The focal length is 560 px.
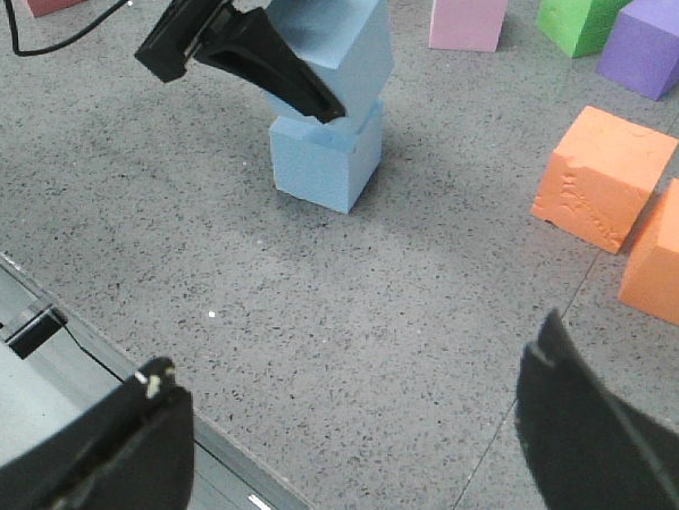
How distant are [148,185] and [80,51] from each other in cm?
20.1

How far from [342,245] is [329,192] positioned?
0.129 feet

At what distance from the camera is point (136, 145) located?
447 mm

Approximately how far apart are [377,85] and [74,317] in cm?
24.1

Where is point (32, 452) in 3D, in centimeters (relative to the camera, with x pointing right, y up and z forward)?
(-4.3, -2.8, 8.0)

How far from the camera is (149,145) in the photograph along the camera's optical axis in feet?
1.47

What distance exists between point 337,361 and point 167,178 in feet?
0.66

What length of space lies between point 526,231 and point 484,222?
29 millimetres

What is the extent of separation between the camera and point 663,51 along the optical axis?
45.3 centimetres

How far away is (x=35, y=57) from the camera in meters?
0.52

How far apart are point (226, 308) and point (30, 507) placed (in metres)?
0.29

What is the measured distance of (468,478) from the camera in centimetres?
29.4

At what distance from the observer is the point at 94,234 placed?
1.284 feet

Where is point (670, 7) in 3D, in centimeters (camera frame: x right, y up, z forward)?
(27.5, 20.6, 46.3)

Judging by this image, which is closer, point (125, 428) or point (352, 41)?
point (125, 428)

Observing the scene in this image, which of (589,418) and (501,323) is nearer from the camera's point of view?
(589,418)

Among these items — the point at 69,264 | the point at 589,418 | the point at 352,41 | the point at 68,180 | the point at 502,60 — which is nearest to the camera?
the point at 589,418

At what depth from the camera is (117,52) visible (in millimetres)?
525

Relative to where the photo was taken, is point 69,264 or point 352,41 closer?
point 352,41

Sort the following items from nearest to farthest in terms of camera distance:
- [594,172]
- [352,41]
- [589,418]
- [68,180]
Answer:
1. [589,418]
2. [352,41]
3. [594,172]
4. [68,180]

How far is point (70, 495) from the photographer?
7.2 cm

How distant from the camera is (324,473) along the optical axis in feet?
0.97

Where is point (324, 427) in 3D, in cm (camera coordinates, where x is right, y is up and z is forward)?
(-0.8, -9.4, 30.9)
